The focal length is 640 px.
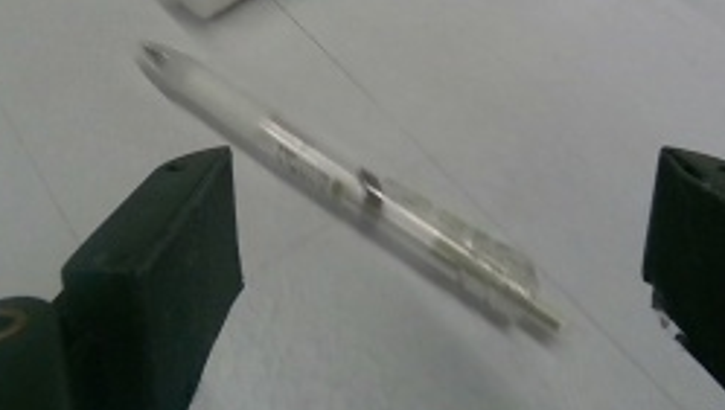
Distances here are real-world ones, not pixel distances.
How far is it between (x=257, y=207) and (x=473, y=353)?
69 millimetres

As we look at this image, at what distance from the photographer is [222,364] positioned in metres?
0.155

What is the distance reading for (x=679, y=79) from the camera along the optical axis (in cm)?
20.1

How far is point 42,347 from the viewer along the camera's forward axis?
63 mm

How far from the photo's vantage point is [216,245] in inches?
3.51

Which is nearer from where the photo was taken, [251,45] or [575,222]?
[575,222]

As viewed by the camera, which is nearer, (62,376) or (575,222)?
(62,376)

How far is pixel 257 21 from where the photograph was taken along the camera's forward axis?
213mm

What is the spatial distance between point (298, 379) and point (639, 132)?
4.88 inches

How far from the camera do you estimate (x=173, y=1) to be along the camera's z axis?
21.8 cm

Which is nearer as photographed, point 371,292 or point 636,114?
point 371,292

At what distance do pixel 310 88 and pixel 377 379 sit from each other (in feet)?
0.301

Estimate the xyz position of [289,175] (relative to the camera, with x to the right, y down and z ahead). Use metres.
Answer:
(-0.021, -0.009, 0.182)

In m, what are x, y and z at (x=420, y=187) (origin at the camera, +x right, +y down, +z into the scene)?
(0.017, -0.005, 0.180)

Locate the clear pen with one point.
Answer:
[345,187]

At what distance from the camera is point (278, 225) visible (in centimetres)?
17.4

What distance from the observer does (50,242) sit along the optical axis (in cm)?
17.1
